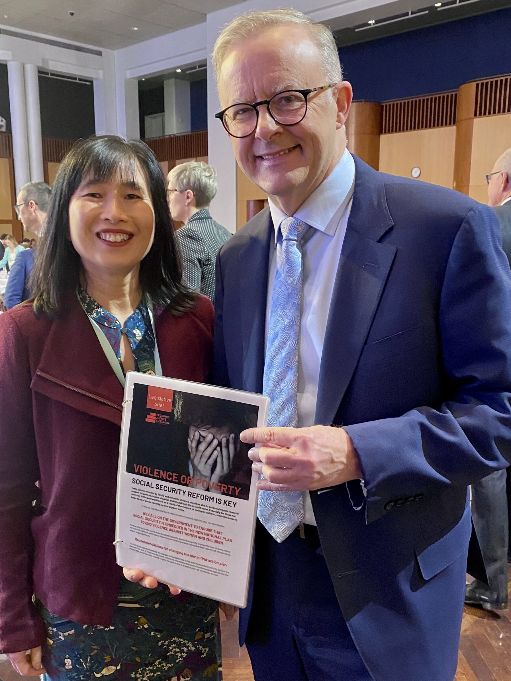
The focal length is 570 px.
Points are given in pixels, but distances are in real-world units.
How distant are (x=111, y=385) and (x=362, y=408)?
56 cm

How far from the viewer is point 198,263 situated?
3.46m

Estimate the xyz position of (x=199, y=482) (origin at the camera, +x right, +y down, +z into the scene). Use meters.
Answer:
(-0.11, 0.28, 1.12)

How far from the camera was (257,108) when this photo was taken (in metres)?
1.24

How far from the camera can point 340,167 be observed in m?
1.31

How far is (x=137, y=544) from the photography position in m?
1.21

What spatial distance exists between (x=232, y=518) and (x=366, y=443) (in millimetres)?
300

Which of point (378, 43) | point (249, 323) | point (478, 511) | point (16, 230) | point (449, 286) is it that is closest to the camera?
point (449, 286)

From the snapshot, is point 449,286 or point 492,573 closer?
point 449,286

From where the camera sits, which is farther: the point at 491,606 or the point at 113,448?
the point at 491,606

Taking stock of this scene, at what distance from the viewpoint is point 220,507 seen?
111 centimetres

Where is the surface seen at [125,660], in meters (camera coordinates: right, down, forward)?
(-0.30, 0.75, 1.33)

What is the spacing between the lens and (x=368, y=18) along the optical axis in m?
10.0

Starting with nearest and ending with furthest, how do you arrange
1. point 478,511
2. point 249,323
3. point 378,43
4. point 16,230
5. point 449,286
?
point 449,286 → point 249,323 → point 478,511 → point 378,43 → point 16,230

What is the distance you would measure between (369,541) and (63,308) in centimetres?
86

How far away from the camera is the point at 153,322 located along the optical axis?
4.63 feet

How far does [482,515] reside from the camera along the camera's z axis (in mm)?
2778

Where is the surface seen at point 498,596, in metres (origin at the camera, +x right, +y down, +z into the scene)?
(1.21, 1.28, 2.84)

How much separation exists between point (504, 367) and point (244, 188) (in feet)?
37.1

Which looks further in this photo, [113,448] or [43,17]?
[43,17]

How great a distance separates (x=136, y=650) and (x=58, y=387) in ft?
2.13

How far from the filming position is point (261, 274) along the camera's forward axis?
1.38 m

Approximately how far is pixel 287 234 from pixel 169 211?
347mm
